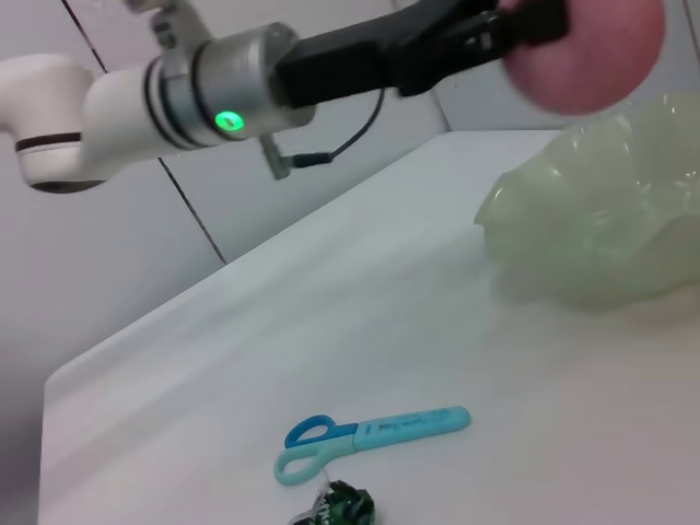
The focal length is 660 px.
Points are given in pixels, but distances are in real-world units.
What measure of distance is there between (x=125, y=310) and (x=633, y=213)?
593mm

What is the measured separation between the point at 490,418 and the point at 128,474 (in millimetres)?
274

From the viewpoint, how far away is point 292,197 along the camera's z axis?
2.838 ft

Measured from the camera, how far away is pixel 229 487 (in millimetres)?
407

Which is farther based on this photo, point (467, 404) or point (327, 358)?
point (327, 358)

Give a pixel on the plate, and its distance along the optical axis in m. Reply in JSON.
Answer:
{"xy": [602, 235], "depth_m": 0.465}

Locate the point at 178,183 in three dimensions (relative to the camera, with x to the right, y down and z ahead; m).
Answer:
(-0.219, -0.100, 0.815)

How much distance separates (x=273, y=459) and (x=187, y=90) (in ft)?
0.754

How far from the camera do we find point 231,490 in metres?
0.402

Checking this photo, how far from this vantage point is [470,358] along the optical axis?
16.15 inches

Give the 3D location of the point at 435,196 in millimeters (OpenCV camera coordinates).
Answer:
(83, -72, 703)

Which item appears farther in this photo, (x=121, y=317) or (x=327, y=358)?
(x=121, y=317)

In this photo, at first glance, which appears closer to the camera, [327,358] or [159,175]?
[327,358]

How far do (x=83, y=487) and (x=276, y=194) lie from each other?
0.457 meters

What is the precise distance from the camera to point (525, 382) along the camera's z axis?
1.202ft

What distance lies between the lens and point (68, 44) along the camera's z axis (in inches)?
29.08

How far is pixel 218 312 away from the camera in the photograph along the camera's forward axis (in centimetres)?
68.8

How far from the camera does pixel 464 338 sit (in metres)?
0.433
